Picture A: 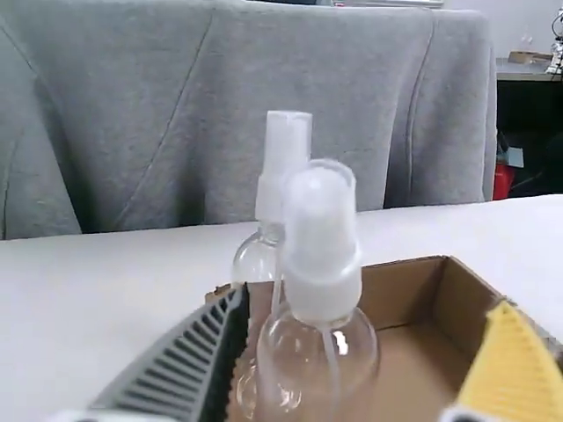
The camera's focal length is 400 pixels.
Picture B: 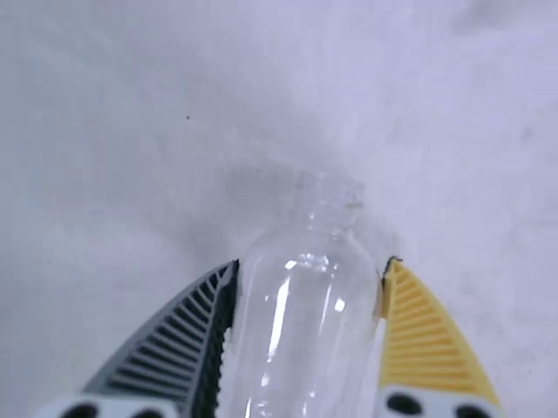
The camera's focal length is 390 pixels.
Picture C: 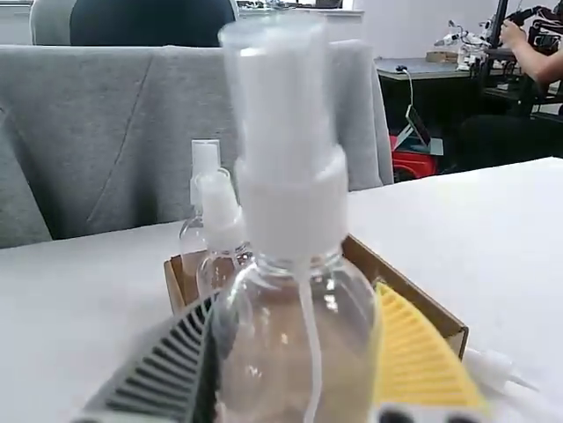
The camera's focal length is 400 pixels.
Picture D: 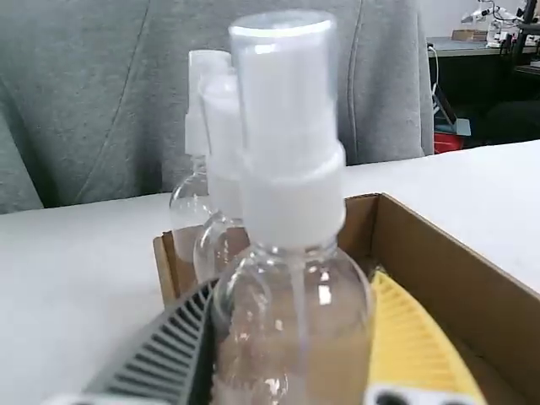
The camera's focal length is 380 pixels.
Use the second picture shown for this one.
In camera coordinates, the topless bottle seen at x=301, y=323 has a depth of thirteen centimetres.
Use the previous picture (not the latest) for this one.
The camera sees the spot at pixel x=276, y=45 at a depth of seven centimetres.
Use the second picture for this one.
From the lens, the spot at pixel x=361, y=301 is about thirteen centimetres away.
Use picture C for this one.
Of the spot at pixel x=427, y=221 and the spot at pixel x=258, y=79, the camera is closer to the spot at pixel x=258, y=79.
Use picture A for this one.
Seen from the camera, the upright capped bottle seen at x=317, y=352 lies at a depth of thirteen centimetres.
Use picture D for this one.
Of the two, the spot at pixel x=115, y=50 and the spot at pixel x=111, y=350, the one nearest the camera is the spot at pixel x=111, y=350.
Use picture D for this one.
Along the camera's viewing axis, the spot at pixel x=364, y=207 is twenty-eight centimetres out.
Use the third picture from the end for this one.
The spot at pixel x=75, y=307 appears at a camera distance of fourteen centimetres.
